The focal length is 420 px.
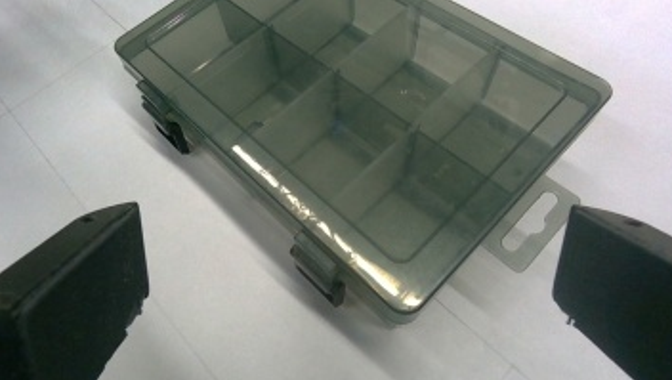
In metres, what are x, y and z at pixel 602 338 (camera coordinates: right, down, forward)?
(0.052, 0.029, 0.084)

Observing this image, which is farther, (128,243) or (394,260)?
(394,260)

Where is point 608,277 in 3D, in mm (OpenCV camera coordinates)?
(52, 17, 82)

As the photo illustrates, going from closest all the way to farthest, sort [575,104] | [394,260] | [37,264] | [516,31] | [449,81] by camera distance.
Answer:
[37,264] → [394,260] → [575,104] → [449,81] → [516,31]

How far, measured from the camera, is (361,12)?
0.258m

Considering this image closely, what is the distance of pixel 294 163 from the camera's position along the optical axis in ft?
0.727

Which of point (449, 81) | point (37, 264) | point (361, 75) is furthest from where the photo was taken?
point (449, 81)

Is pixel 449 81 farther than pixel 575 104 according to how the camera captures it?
Yes

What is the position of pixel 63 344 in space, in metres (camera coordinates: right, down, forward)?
(-0.042, 0.024, 0.060)

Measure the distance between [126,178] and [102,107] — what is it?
0.192 feet

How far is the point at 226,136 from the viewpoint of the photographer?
0.179 metres

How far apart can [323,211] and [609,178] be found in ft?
0.491

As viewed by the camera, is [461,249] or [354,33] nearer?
[461,249]

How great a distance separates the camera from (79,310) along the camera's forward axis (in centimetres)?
6.4

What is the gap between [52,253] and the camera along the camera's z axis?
0.065 meters

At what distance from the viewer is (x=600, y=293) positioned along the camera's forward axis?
0.084 m

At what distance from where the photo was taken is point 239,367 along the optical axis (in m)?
0.178

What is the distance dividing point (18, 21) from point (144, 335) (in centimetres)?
26.3

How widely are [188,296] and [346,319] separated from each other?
7.6cm

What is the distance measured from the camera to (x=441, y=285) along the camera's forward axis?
5.67 inches

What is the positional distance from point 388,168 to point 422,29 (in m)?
0.092

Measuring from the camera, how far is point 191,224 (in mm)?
211
